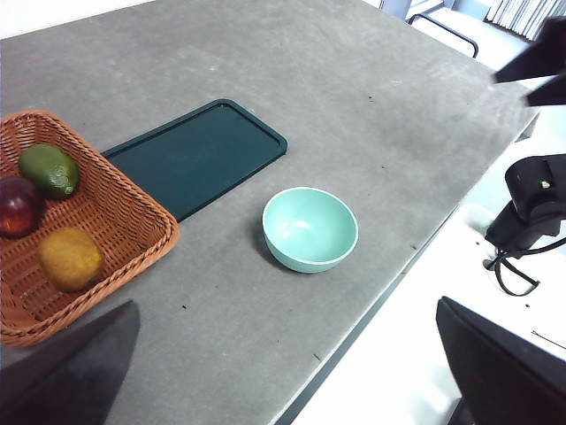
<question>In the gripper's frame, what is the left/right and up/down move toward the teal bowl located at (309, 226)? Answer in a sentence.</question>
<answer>Move the gripper 26 mm to the right and 136 mm down.</answer>
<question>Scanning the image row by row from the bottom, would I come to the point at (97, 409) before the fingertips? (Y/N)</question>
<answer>Y.</answer>
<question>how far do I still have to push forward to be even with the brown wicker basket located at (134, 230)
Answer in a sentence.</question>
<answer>Moving straight along its axis, the tool tip reaches the level of the brown wicker basket located at (134, 230) after 337 mm.</answer>
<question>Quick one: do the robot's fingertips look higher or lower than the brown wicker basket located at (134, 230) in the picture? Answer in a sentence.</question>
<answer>In the picture, the robot's fingertips appear lower than the brown wicker basket located at (134, 230).</answer>
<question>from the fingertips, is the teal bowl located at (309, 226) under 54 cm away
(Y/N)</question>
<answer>Y</answer>
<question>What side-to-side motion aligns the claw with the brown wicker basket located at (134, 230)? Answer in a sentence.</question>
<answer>To line the gripper up with the brown wicker basket located at (134, 230), it needs to move 186 mm to the left.</answer>
